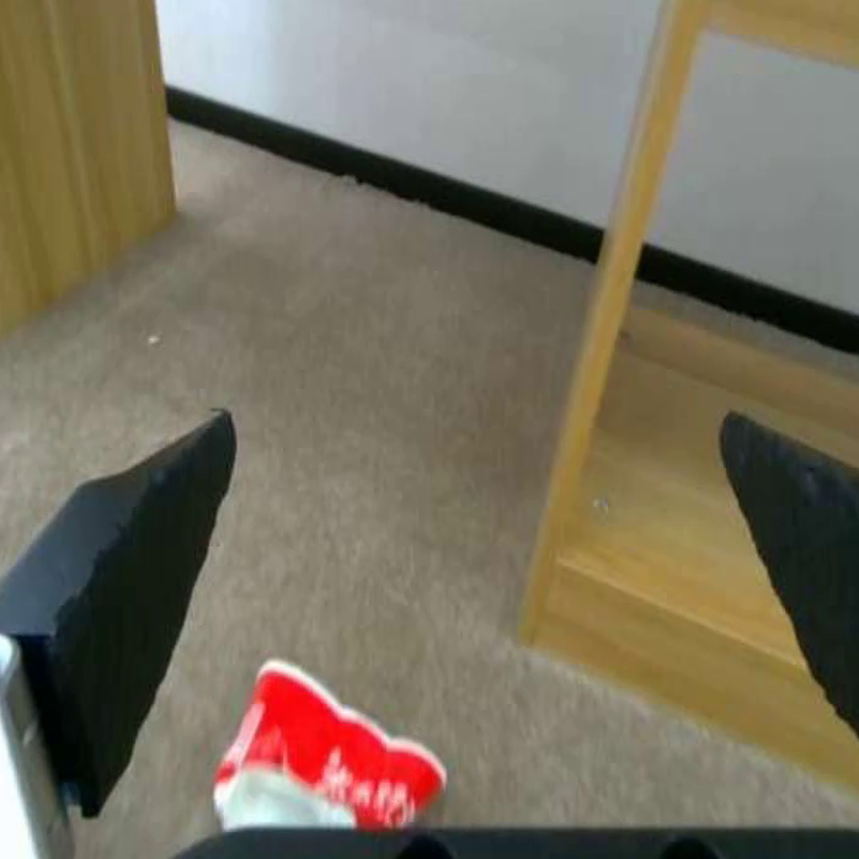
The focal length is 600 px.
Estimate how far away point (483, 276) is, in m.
0.96
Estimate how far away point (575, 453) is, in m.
0.46
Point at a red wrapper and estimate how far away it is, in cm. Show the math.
Position in the image: (297, 731)
Edges: (237, 736), (415, 813)
Span in the image = sqrt((415 - 237)^2 + (813 - 736)^2) = 194 px
Real span ≈ 13.7 cm
Distance = focal length * real span / span in the image = 600 * 13.7 / 194 = 42.4 cm
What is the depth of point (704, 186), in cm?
93.1
